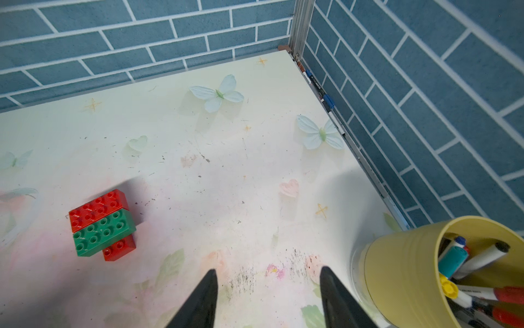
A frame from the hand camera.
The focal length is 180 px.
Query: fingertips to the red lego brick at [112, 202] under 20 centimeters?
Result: no
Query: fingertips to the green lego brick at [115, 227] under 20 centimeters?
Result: no
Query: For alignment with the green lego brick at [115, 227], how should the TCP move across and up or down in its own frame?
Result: left: 21.6 centimeters, down: 9.8 centimeters
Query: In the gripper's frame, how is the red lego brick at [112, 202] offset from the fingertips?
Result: left: 23.3 centimeters, down: 7.7 centimeters, forward: 16.4 centimeters
